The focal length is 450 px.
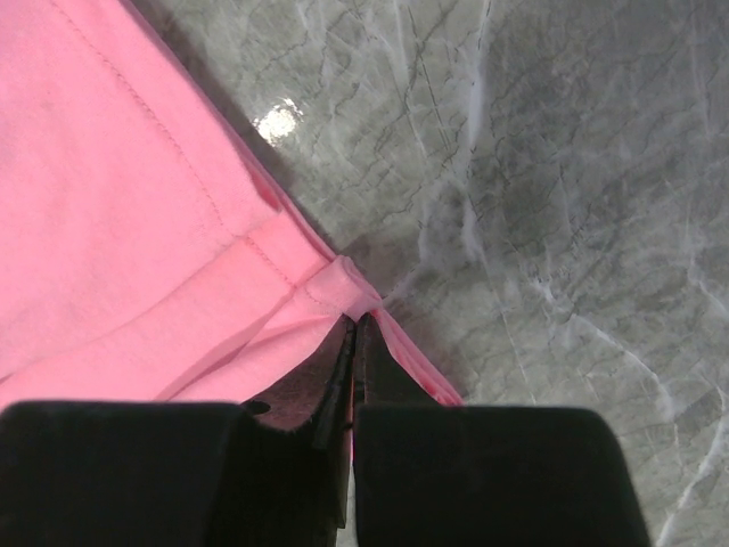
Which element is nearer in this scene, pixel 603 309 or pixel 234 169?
pixel 234 169

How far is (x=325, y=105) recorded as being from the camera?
0.434 feet

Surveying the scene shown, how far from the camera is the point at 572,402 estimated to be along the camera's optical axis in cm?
17.4

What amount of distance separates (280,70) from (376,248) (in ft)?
0.204

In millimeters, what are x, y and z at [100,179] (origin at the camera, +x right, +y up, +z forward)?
(-88, 30, 144)

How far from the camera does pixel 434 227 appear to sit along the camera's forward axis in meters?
0.146

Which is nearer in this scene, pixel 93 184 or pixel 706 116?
pixel 706 116

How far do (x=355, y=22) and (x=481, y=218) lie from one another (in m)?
0.068

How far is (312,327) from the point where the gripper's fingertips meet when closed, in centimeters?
2.2

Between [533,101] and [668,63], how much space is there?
3.5 centimetres

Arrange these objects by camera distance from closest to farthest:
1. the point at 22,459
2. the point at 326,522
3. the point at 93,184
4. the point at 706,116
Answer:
the point at 22,459 < the point at 326,522 < the point at 706,116 < the point at 93,184

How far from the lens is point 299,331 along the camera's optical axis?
6.54 inches

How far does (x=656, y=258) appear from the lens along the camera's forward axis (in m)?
0.144

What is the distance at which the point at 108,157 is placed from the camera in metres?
0.141

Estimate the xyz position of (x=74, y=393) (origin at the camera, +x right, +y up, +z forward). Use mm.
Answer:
(-132, -54, 196)

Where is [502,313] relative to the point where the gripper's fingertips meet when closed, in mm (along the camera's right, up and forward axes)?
(51, 3, 10)

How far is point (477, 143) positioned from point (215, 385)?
137 millimetres

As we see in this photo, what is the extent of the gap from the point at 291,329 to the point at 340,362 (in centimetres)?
6.9

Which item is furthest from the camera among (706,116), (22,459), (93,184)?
(93,184)

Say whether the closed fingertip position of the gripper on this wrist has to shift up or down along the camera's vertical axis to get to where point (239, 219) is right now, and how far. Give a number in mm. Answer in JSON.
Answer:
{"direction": "up", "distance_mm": 34}

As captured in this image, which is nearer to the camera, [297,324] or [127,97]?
[127,97]

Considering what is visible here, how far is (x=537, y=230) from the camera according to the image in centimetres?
14.4

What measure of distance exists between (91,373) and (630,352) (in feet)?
0.707

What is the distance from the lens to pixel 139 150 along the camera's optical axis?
13.9 centimetres

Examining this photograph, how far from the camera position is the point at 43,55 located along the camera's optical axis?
0.130 metres

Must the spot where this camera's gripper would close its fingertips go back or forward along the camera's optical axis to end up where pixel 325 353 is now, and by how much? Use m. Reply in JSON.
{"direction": "back", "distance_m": 0.042}

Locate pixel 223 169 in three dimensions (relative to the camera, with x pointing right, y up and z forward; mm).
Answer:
(-45, 31, 135)
